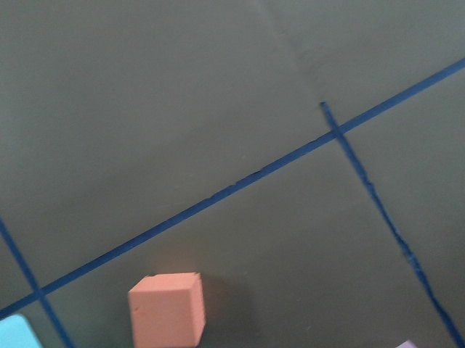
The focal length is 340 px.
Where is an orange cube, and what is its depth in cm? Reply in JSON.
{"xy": [165, 301], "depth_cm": 33.1}
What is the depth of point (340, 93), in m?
0.381
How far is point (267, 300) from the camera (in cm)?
38.5
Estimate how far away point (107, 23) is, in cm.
38.9
